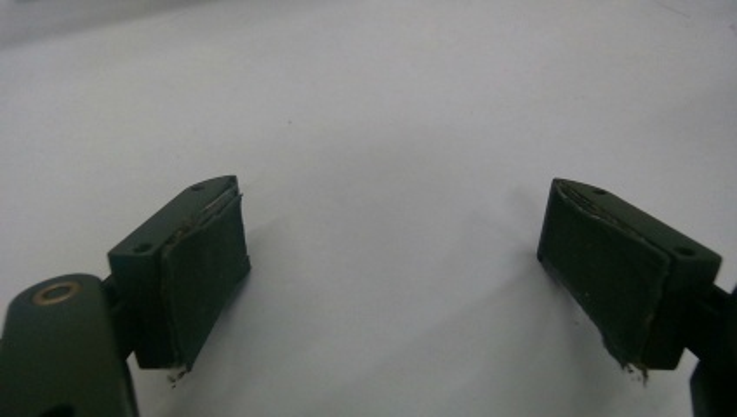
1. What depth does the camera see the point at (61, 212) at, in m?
0.111 metres
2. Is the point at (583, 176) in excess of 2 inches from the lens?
yes
